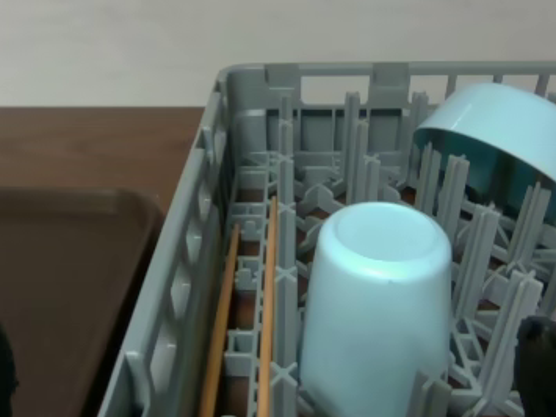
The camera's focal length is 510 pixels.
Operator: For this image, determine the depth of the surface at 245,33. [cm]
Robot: 56.7cm
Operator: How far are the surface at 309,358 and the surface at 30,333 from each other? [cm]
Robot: 18.6cm
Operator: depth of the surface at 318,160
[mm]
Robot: 473mm
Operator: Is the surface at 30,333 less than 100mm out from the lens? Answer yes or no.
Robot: no
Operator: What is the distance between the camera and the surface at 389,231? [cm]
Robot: 22.7cm
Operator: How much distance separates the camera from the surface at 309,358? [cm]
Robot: 24.5cm
